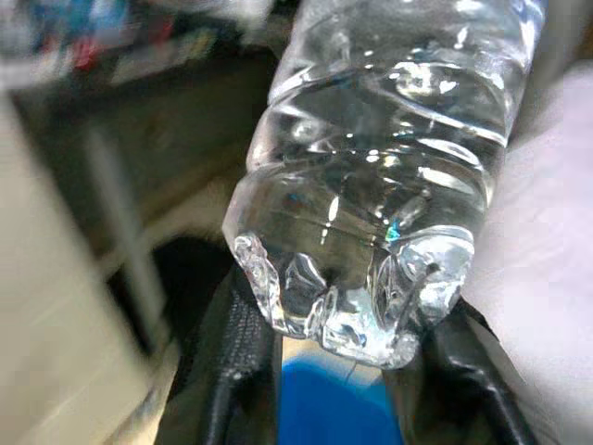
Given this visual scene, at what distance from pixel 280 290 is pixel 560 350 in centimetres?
42.4

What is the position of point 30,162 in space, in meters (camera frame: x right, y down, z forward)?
(-0.304, -0.066, 0.423)

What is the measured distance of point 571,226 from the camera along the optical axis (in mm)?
498

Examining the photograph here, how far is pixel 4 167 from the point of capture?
40.2cm

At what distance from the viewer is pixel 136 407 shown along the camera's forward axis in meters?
0.739

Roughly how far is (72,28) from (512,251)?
62.3 cm

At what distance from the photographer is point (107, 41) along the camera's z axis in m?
0.461

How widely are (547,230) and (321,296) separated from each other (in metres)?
0.540

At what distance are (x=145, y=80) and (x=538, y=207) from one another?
1.812 ft

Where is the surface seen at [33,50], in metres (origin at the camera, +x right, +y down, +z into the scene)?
(-0.330, -0.213, 0.466)

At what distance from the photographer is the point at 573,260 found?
0.454 metres

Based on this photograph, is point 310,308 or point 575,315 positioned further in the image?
point 575,315

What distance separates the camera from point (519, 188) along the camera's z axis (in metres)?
0.573

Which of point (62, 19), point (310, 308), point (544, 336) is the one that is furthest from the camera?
point (62, 19)

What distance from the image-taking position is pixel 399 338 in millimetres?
64

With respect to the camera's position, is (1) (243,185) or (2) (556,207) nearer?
(1) (243,185)

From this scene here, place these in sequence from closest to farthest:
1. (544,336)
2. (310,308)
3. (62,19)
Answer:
(310,308)
(544,336)
(62,19)

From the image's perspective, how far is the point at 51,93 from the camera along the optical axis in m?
0.404

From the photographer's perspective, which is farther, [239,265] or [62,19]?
[62,19]

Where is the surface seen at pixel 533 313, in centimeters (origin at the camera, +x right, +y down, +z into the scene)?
(25.3, 10.0, 40.4)

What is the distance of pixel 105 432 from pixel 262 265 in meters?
0.806

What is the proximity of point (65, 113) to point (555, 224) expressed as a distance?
0.613 meters

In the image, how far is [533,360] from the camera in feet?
1.226
